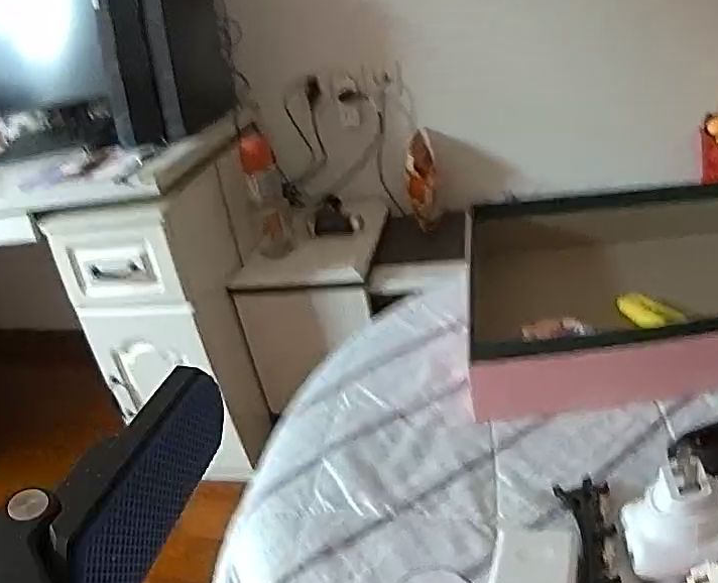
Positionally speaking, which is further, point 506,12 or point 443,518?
point 506,12

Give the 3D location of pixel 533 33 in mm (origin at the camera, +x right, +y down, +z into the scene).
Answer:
(389, -584, 1287)

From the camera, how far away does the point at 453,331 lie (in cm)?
48.8

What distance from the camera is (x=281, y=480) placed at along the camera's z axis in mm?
375

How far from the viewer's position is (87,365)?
1.892 m

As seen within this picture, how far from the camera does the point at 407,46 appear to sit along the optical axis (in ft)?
4.452

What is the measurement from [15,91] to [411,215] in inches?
43.97

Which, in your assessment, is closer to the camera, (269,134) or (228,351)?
(228,351)

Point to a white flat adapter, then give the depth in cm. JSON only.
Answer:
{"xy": [535, 578], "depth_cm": 25.7}

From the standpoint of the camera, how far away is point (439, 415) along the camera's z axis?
404 millimetres

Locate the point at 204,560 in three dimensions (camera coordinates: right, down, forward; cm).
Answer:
(-33.7, 56.2, 118.8)

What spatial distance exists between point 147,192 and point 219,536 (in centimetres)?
72.1

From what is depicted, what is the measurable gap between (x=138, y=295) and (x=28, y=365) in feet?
3.673

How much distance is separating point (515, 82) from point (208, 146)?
0.712 meters

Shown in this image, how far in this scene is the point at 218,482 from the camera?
1.387 meters

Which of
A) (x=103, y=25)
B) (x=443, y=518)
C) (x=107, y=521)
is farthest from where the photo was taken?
(x=103, y=25)

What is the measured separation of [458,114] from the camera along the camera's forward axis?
1.409 meters

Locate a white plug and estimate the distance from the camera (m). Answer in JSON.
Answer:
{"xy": [677, 520], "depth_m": 0.240}

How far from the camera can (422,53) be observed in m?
1.359
